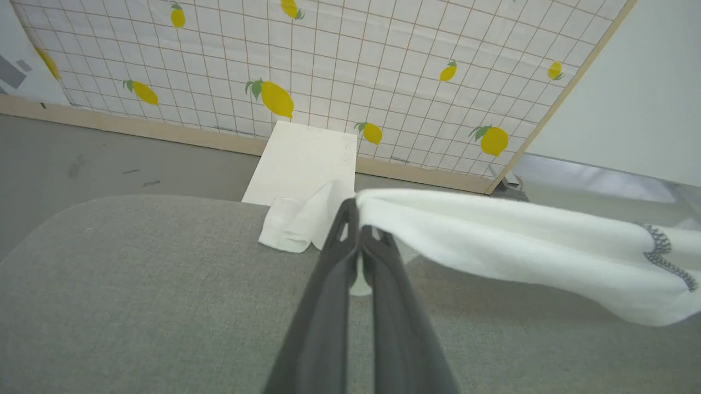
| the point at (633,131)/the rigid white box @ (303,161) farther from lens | point at (633,131) |
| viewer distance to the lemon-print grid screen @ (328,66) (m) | 0.621 |
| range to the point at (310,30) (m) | 0.567 |
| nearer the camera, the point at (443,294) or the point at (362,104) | point at (443,294) |
